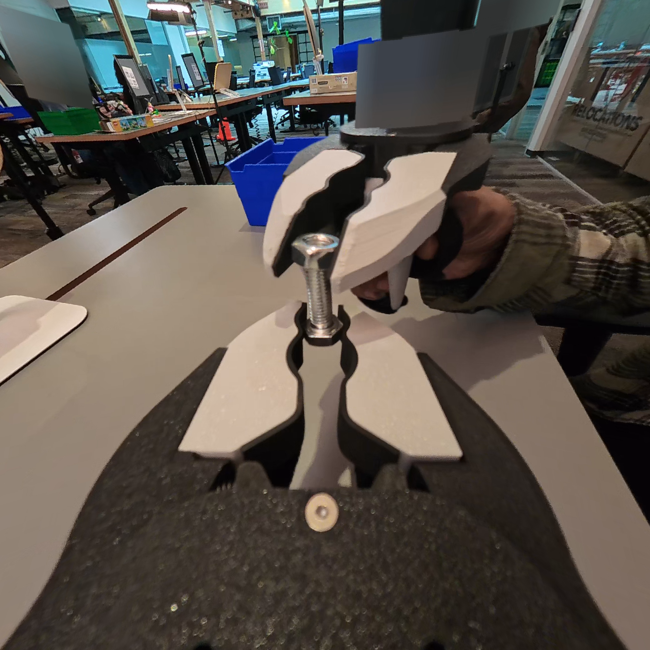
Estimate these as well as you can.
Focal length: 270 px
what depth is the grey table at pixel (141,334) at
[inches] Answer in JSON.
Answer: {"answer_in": 11.9}
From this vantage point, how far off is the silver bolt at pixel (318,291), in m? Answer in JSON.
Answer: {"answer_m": 0.101}
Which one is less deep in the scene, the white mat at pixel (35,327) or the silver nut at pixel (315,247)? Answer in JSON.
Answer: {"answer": "silver nut"}
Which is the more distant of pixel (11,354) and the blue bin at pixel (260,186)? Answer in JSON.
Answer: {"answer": "blue bin at pixel (260,186)"}
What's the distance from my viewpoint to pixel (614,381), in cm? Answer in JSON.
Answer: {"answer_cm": 29.1}
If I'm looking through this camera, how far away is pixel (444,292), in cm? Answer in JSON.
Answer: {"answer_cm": 22.1}
